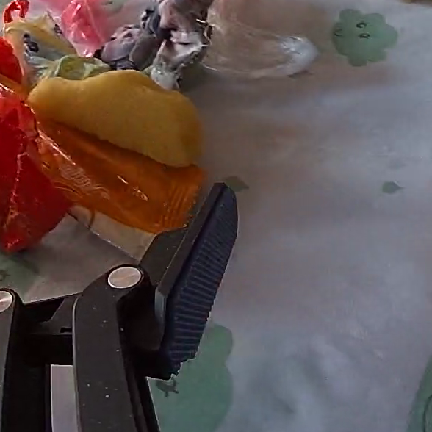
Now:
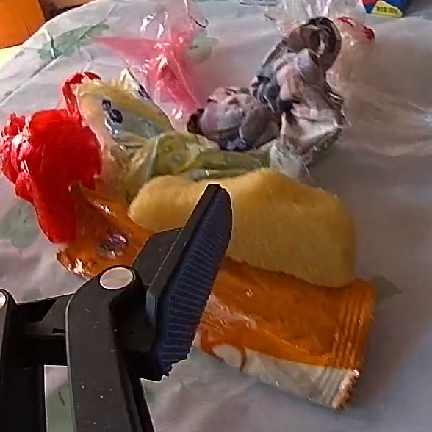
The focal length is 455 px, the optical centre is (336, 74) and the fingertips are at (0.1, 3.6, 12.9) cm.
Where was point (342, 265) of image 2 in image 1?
[180, 148]
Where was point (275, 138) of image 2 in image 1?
[154, 60]
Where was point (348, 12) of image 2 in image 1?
out of view
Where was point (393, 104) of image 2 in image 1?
[260, 36]
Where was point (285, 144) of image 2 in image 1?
[160, 62]
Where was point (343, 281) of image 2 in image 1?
[180, 163]
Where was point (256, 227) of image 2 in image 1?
[113, 110]
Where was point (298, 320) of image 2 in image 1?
[138, 190]
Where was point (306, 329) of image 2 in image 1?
[143, 199]
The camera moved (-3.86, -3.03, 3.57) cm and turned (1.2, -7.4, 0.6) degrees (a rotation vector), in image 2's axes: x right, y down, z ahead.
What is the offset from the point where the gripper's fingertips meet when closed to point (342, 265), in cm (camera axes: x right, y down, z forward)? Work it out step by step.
Same point in image 1: (180, 148)
Lens distortion: noticeable, but triangulation still works here
Corrected for the turn = (180, 148) rotated by (-1.2, 7.4, -0.6) degrees = (244, 156)
Shift in y = 156 - 265 = -109 px
Pixels from centre = 156 - 74 = 82 px
Depth = (focal length × move down - pixels from centre × move ahead) / shift = (455 × (-3.03) - 82 × 3.57) / (-109) = (-1378.65 - 292.74) / (-109) = -1671.39 / (-109) = 15.3 cm
Right of the camera ≈ 0.2 cm
Down from the camera ≈ 6.9 cm
From the fingertips = (right, down, depth) - fingertips = (0.2, 6.9, 15.3) - (0.1, 3.6, 12.9) = (0.1, 3.3, 2.4) cm
Between the fingers? no
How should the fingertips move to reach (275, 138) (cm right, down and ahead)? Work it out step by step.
Same point in image 1: (154, 60)
Lens distortion: noticeable, but triangulation still works here
Corrected for the turn = (154, 60) rotated by (-1.2, 7.4, -0.6) degrees = (219, 71)
Shift in y = 71 - 138 = -67 px
Pixels from centre = 71 - 74 = -3 px
Depth = (focal length × move down - pixels from centre × move ahead) / shift = (455 × (-3.03) - (-3) × 3.57) / (-67) = (-1378.65 - (-10.71)) / (-67) = -1367.94 / (-67) = 20.4 cm
Right of the camera = (x - centre x) × depth / focal length = (275 - 336) × 20.4 / 455 = -2.7 cm
Down from the camera = (y - centre y) × depth / focal length = (138 - 74) × 20.4 / 455 = 2.9 cm
From the fingertips = (right, down, depth) - fingertips = (-2.7, 2.9, 20.4) - (0.1, 3.6, 12.9) = (-2.8, -0.7, 7.5) cm
Between the fingers? no
